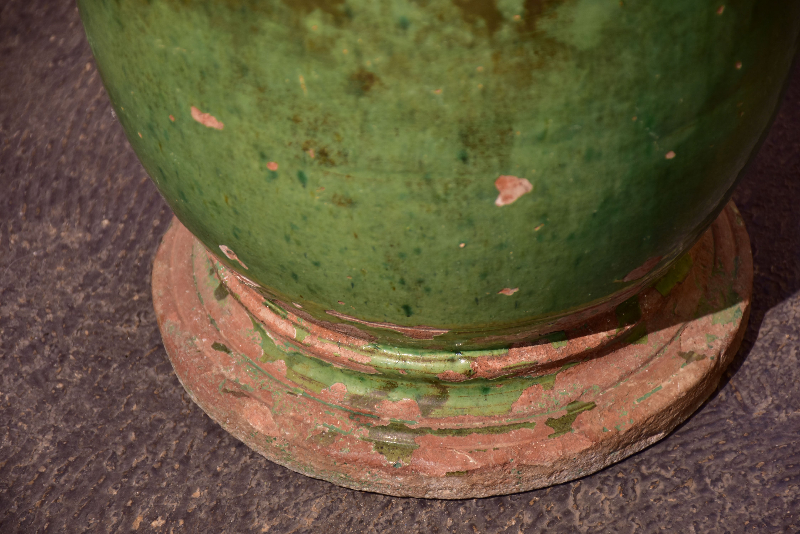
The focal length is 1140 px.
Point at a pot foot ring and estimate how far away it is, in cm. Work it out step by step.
Location: (450, 390)
Opposite edges: (181, 380), (719, 375)
Apparent size = sqrt((719 - 181)**2 + (380 - 375)**2) = 538 px
Real size ~ 30.0 cm
Distance from the camera = focal length * real size / apparent size = 1140 * 30.0 / 538 = 63.6 cm
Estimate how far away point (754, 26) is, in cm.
48.3
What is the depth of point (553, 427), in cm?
62.2
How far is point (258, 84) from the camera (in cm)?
47.7
